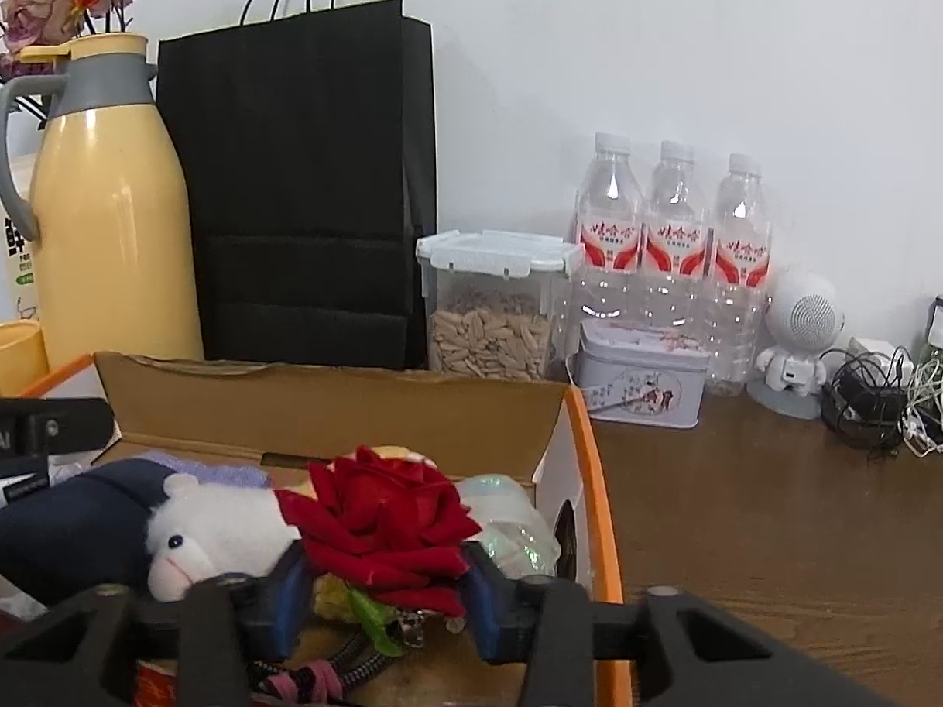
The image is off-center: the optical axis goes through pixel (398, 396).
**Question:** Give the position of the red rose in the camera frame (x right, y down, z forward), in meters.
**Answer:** (-0.001, 0.024, 0.128)

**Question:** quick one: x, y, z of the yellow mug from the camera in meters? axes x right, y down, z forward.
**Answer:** (-0.315, -0.047, 0.393)

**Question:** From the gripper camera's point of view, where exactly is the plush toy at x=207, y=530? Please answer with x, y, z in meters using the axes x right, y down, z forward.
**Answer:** (-0.068, 0.043, 0.209)

